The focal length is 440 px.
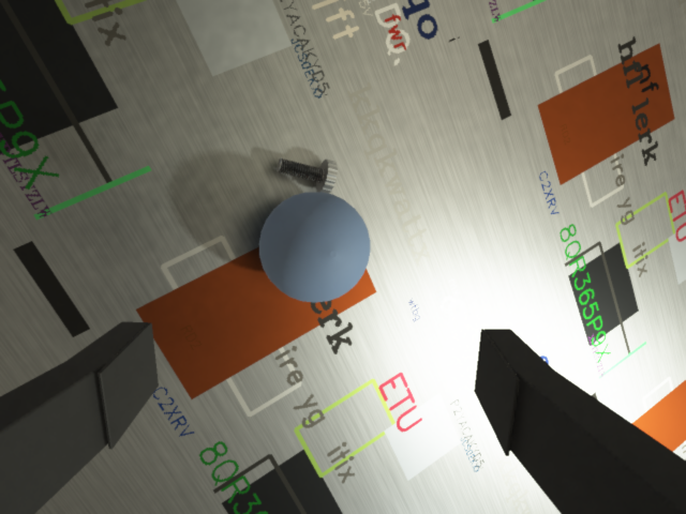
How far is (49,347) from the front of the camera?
0.164 m

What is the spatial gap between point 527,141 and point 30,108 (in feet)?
0.707

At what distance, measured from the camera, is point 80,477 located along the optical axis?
0.571 feet

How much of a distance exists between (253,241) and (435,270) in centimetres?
9.0

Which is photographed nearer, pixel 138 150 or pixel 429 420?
pixel 138 150

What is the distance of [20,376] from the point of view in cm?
16.2

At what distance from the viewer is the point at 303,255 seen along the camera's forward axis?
0.151 m

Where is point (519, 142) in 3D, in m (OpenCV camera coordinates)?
(0.090, -0.058, 0.225)

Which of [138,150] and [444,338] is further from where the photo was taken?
[444,338]

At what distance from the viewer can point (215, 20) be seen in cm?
16.9

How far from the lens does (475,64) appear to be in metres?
0.211

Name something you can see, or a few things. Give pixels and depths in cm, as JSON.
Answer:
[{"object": "bolt", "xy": [317, 175], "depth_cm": 18.1}, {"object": "ball", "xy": [314, 246], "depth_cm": 15.1}]

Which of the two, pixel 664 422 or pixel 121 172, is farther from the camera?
pixel 664 422

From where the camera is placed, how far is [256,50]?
0.576 ft

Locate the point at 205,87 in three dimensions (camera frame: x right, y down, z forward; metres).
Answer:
(-0.053, -0.065, 0.171)

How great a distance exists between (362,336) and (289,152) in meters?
0.090

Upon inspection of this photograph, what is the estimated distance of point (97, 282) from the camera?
6.57 inches

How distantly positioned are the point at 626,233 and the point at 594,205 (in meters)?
0.032
